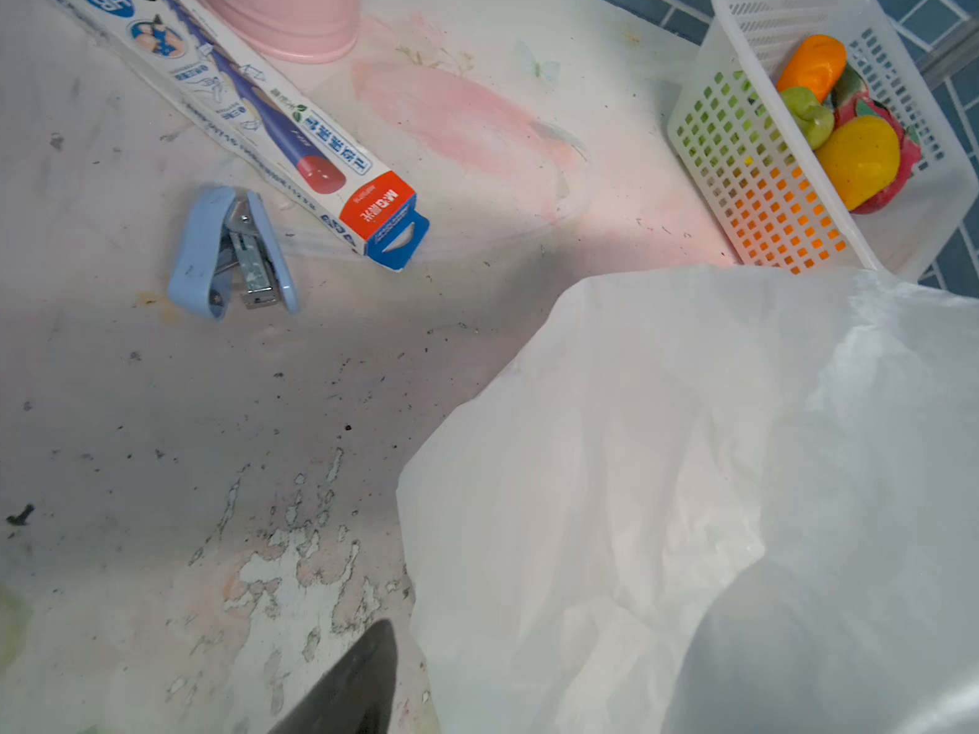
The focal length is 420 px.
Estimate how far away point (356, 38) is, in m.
0.28
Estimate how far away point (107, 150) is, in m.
0.21
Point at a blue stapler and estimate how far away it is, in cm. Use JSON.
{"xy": [228, 240], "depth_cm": 20.6}
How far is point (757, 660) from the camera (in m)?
0.11
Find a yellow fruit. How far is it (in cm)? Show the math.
Position in the image: (859, 152)
Endpoints: (844, 125), (882, 189)
Span in pixels = √((882 − 844)² + (189 − 125)²) = 74 px
True span ≈ 6.6 cm
Distance = focal length × true span ÷ span in pixels = 420 × 6.6 ÷ 74 = 37.5 cm
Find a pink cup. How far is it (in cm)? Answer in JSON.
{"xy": [298, 26], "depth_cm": 24.3}
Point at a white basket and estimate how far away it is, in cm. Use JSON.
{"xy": [785, 219], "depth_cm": 34.4}
